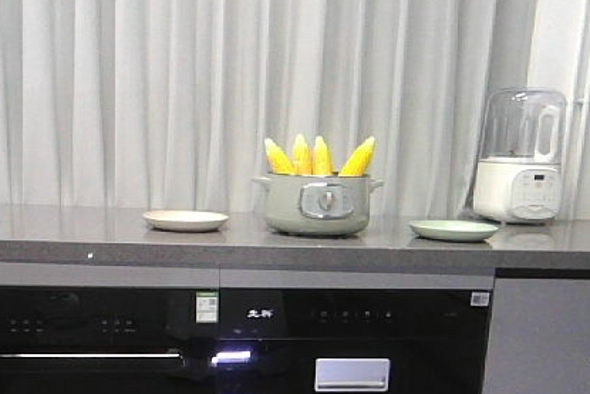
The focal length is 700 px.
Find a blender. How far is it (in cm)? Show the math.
Location: (519, 155)
Edges: (479, 152), (562, 158)
Apparent span = √((562 − 479)² + (158 − 152)²) = 83 px
Physical span ≈ 23.2 cm
Distance = focal length × physical span ÷ apparent span = 700 × 23.2 ÷ 83 = 195.7 cm
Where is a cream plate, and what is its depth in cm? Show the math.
Location: (184, 218)
Edges: (145, 221), (226, 221)
Apparent span = 226 − 145 = 81 px
Physical span ≈ 17.9 cm
Distance = focal length × physical span ÷ apparent span = 700 × 17.9 ÷ 81 = 154.7 cm
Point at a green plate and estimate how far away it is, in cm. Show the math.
Location: (452, 229)
Edges: (413, 231), (495, 231)
Apparent span = 495 − 413 = 82 px
Physical span ≈ 18.0 cm
Distance = focal length × physical span ÷ apparent span = 700 × 18.0 ÷ 82 = 153.7 cm
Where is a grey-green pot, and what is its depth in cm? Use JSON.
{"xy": [316, 206], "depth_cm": 150.5}
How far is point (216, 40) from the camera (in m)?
1.90
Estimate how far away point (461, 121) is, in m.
2.07
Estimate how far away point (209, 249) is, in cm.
141.0
